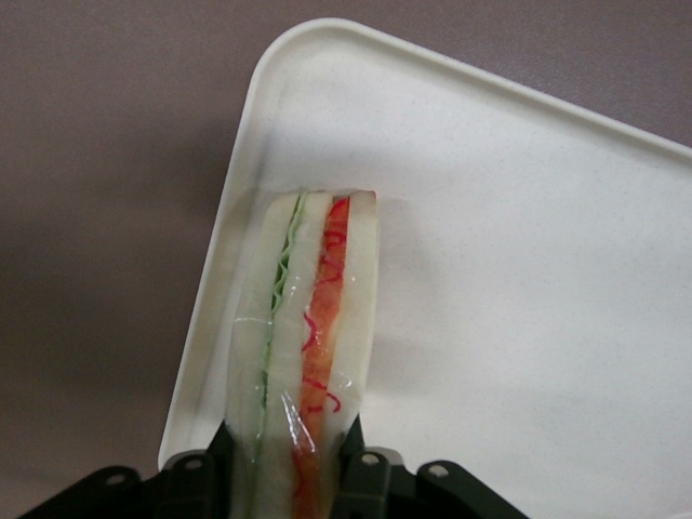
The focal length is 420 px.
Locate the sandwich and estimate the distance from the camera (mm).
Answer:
[314, 324], 137 mm

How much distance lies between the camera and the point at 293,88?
0.180 metres

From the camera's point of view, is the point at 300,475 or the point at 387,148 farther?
the point at 387,148

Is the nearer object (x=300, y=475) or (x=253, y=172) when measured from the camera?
(x=300, y=475)

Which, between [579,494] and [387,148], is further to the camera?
[579,494]

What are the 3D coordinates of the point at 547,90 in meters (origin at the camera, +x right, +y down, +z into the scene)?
(0.083, -0.073, 0.174)

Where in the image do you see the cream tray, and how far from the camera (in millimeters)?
(519,271), 194 millimeters

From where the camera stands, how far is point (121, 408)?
240 mm

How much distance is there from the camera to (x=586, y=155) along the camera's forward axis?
0.178m

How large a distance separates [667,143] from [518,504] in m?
0.196

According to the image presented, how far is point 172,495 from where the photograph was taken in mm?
98

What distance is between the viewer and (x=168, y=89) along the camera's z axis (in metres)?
0.187

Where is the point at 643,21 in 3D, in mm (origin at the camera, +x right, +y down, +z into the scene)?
(115, -95, 164)

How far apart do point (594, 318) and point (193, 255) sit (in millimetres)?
197

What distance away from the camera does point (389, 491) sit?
105mm

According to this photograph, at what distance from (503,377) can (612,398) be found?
0.055 m

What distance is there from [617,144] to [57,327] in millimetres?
291

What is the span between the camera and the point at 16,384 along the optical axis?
0.241 m

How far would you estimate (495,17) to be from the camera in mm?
168
